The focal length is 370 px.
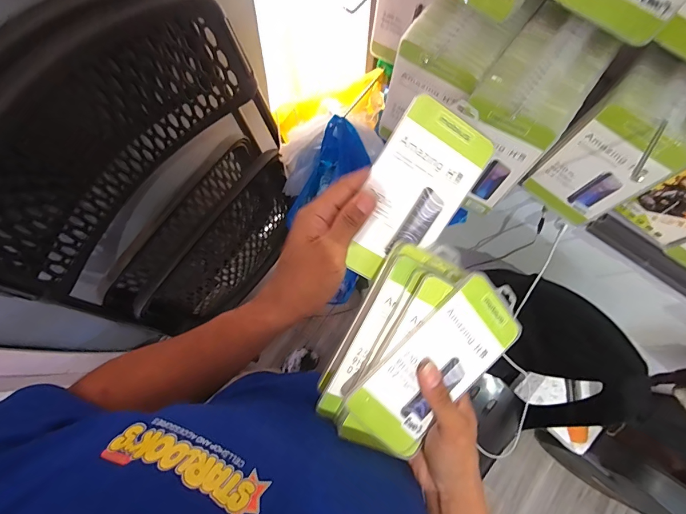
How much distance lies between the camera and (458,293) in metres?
0.32

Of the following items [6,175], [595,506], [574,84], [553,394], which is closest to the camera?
[574,84]

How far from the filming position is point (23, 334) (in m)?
0.73

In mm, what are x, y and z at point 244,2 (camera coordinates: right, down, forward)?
(-157, -409, 601)

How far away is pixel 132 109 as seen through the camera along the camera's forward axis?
1.875 feet

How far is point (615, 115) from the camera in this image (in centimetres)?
34.9

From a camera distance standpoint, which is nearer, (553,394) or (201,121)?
(201,121)

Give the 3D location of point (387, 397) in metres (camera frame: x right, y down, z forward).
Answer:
(0.039, 0.122, 0.326)

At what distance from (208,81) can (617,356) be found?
0.88 meters

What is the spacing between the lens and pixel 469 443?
1.041 feet

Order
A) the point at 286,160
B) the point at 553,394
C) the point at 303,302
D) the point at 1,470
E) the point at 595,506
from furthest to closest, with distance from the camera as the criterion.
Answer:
the point at 595,506
the point at 553,394
the point at 286,160
the point at 303,302
the point at 1,470

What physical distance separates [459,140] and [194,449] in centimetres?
30.7

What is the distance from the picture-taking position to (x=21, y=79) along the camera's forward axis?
17.12 inches

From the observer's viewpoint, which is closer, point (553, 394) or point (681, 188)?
point (681, 188)

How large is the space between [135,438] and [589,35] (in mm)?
497

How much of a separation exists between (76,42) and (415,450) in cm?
59.9

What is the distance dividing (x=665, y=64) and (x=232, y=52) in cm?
53.7

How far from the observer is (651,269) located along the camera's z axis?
2.163ft

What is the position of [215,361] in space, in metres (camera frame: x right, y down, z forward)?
(-0.116, 0.095, 0.339)

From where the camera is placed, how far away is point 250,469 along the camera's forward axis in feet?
0.70

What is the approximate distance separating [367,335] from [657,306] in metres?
0.71

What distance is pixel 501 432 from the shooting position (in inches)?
37.91

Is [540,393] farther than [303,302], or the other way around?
[540,393]
